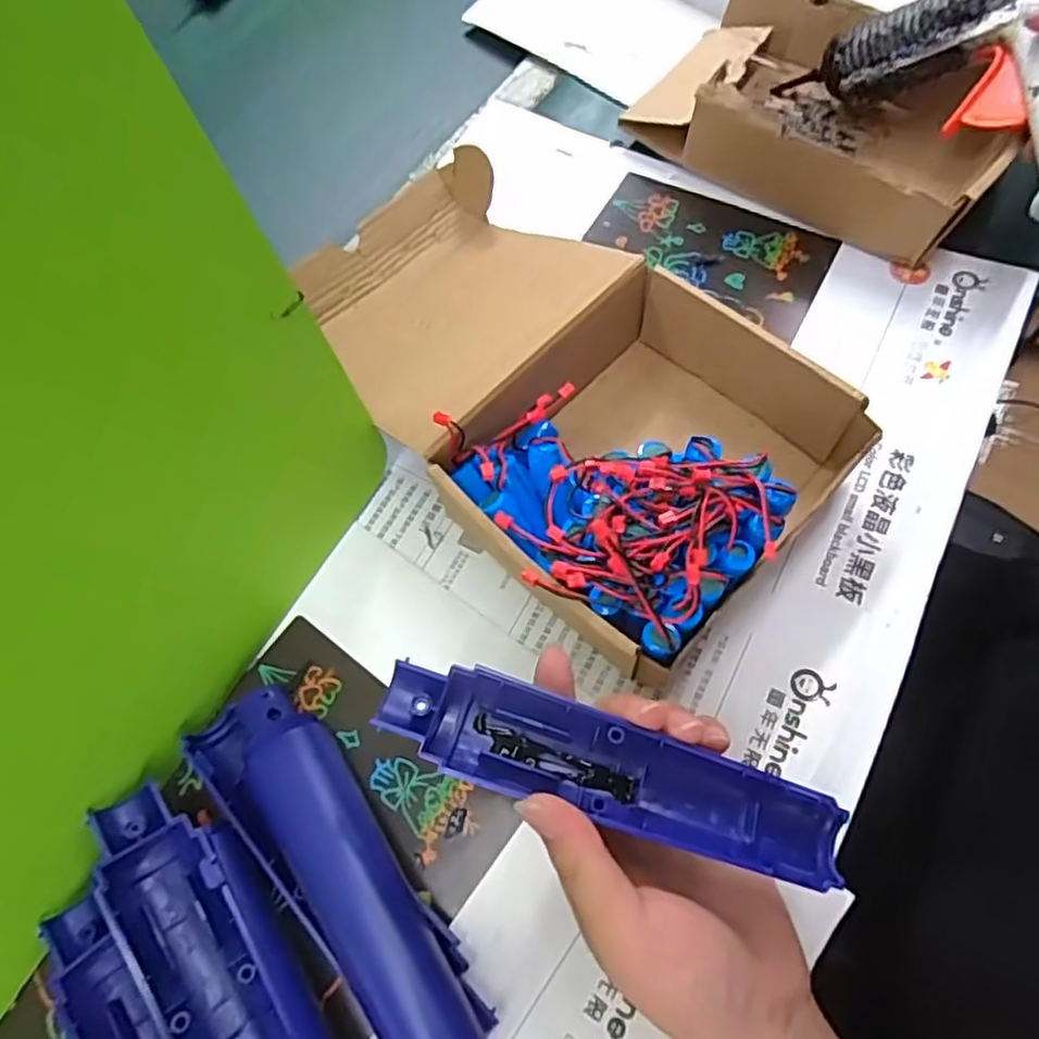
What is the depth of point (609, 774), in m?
0.248
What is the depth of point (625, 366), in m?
0.336
